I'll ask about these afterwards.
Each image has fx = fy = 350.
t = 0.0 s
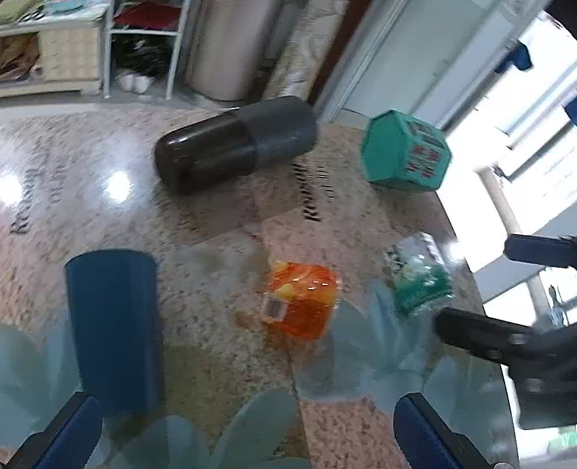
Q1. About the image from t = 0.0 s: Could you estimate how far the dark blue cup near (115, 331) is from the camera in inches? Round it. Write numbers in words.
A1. eight inches

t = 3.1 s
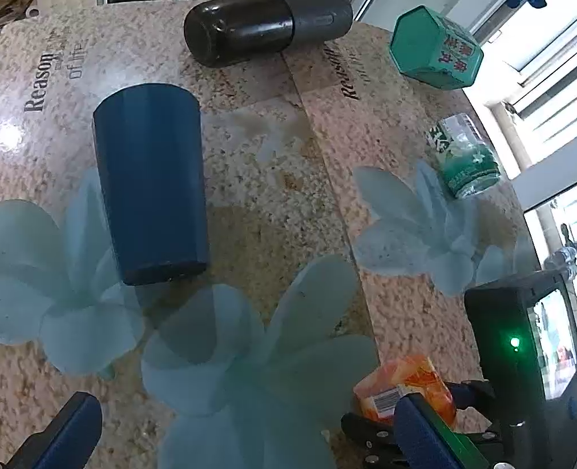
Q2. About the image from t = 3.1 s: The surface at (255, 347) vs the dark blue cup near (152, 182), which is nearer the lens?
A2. the dark blue cup near (152, 182)

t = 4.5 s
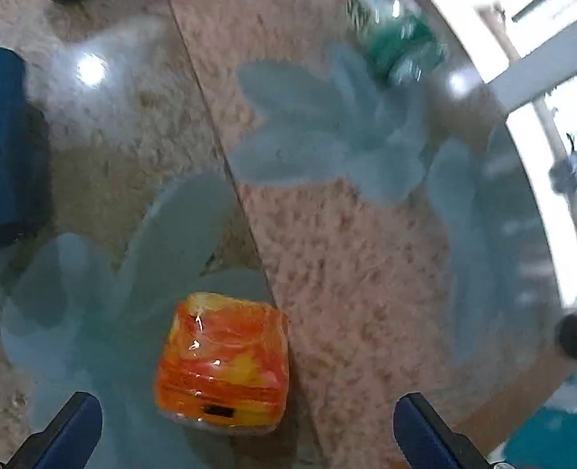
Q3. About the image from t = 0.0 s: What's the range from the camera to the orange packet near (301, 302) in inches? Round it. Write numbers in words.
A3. eleven inches

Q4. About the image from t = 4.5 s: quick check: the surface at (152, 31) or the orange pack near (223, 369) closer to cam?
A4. the orange pack near (223, 369)

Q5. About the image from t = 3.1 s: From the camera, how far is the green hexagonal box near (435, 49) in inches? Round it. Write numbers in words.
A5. fourteen inches

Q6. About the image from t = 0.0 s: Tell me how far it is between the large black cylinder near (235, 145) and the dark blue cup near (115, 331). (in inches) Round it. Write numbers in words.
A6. eight inches

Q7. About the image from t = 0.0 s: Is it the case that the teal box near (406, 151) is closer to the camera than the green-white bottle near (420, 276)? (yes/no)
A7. no

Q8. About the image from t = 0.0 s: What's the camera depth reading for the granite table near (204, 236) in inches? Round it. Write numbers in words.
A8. thirteen inches

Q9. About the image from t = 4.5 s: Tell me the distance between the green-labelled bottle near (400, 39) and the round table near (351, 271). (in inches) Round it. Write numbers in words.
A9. seven inches

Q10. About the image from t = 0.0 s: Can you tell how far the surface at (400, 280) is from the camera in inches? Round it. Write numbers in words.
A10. fifteen inches

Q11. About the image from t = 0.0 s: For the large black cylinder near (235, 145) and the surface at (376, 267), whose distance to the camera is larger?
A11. the surface at (376, 267)

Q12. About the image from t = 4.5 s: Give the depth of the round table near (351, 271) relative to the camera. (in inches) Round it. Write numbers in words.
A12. nine inches

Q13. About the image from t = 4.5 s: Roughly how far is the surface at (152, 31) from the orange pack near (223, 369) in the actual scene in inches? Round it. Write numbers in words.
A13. ten inches

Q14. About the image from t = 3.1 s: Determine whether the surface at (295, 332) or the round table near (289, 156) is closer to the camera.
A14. the surface at (295, 332)

